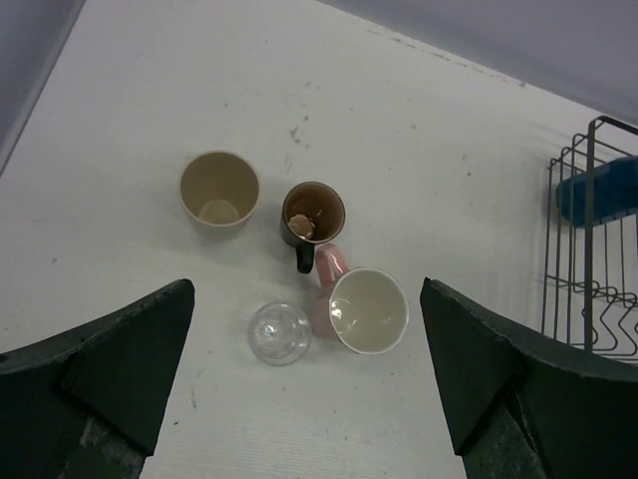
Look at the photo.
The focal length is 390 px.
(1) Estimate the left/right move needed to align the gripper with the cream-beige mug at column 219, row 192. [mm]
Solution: Around 112 mm to the left.
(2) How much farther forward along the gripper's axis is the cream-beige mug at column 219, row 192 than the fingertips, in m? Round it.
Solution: Approximately 0.26 m.
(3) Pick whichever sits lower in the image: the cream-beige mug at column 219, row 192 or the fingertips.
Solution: In the image, the fingertips appear lower than the cream-beige mug at column 219, row 192.
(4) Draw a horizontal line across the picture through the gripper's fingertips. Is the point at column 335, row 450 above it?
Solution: No.
